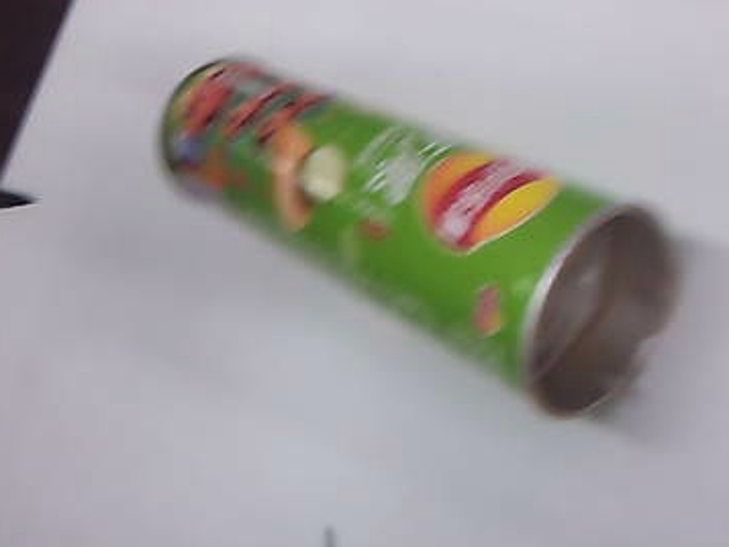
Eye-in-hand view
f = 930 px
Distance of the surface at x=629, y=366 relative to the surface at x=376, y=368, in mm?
Approximately 105 millimetres.

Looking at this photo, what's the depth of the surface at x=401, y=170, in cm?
30 centimetres, roughly.

